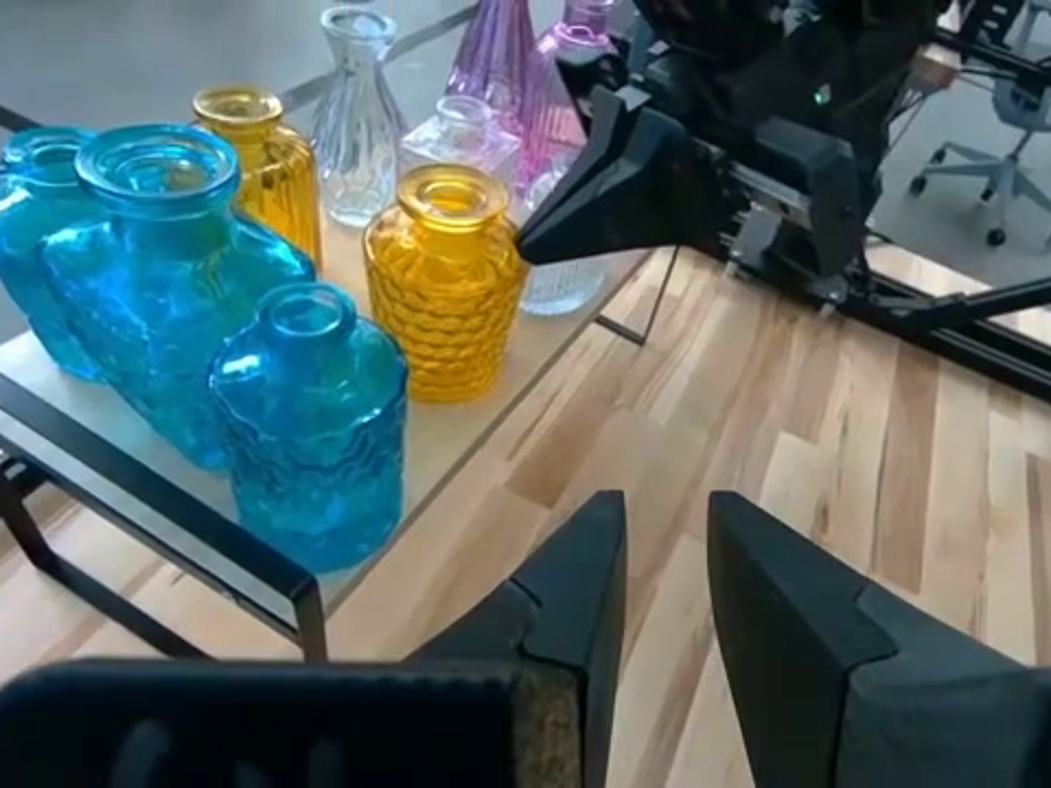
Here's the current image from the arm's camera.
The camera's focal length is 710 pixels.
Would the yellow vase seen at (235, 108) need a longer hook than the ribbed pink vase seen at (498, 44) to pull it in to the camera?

no

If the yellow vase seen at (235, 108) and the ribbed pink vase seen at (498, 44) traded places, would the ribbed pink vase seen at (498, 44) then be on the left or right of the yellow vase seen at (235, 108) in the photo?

left

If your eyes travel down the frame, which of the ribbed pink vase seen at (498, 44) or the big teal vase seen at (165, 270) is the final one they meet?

the big teal vase

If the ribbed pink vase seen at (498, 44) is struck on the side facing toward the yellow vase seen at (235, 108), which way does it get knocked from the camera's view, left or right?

right

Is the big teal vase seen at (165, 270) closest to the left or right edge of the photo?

left

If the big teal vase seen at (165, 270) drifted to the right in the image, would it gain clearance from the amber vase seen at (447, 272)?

no

